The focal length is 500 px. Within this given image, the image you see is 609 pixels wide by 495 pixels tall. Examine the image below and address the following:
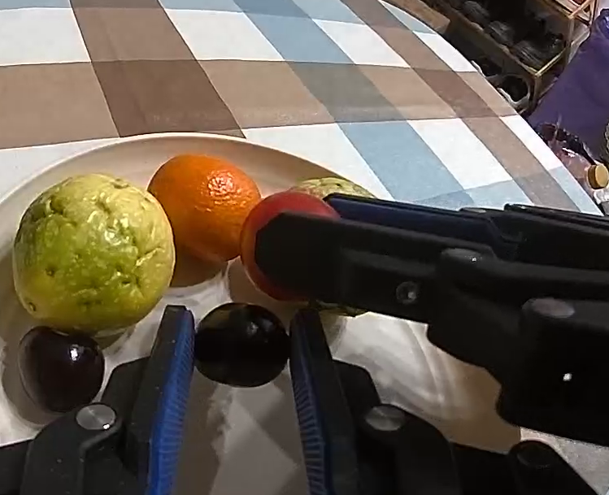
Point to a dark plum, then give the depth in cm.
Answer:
(60,371), 13.4 cm

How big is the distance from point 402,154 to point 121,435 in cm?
28.5

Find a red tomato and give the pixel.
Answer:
(256,236)

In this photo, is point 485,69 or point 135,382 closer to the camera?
point 135,382

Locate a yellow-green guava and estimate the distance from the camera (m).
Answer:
(91, 256), 0.135 m

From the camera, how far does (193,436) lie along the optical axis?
15.8 cm

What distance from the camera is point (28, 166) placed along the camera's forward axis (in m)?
0.200

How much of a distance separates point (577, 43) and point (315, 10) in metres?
1.545

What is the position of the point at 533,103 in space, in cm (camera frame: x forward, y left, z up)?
(162.3, -84.3, 49.1)

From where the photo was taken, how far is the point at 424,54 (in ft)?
1.553

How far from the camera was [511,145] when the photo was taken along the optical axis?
0.419 m

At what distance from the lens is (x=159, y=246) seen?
0.507ft

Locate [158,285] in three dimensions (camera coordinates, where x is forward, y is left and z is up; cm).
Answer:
(15.4, 4.6, -1.3)

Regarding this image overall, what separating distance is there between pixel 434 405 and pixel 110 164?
16.6cm

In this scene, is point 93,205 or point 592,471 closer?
point 93,205

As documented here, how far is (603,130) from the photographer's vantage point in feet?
4.259

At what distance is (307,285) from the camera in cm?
11.5

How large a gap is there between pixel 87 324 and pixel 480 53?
184.5 centimetres

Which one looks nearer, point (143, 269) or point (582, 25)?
point (143, 269)

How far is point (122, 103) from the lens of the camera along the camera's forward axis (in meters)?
0.247
